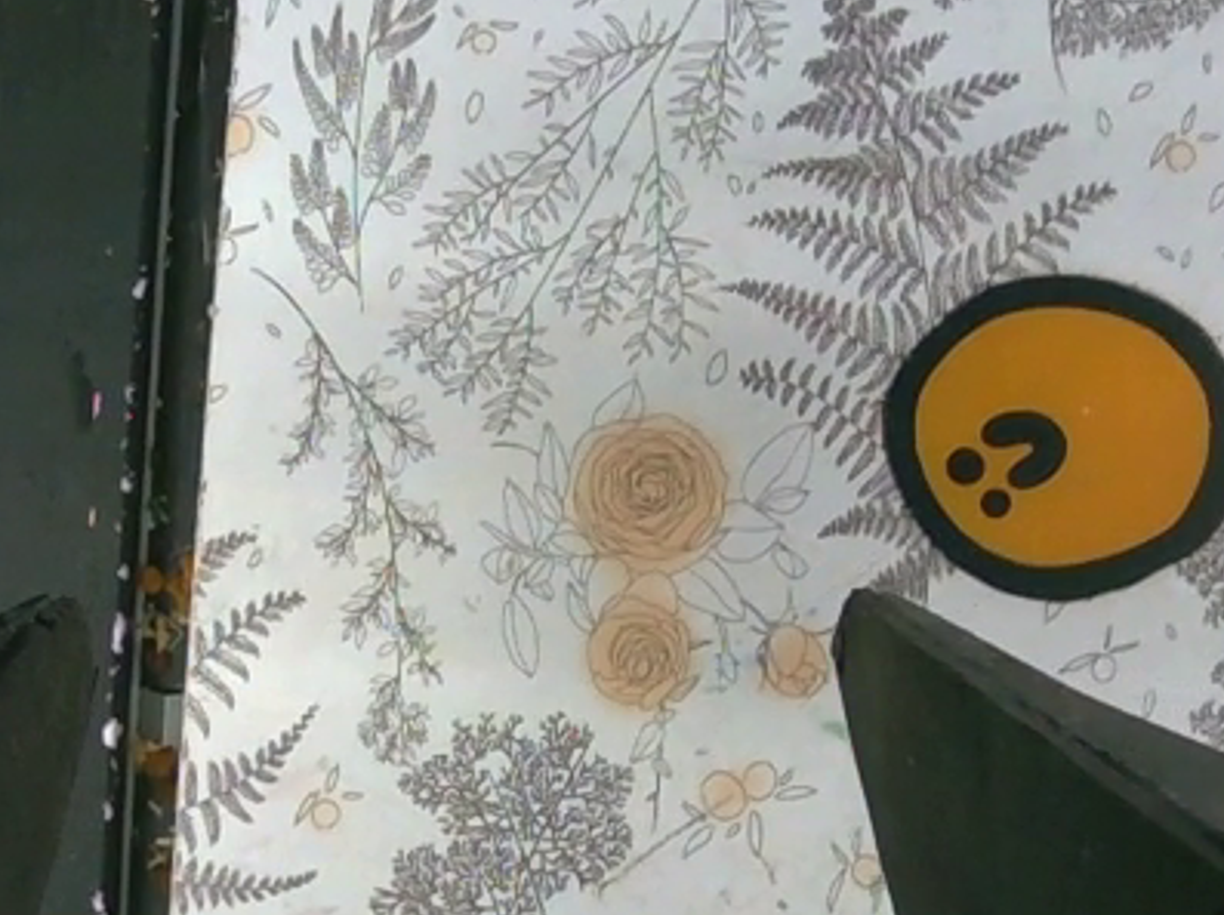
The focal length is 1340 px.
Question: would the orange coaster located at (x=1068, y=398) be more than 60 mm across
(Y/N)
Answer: Y

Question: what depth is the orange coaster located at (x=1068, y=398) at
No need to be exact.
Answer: 13 in.

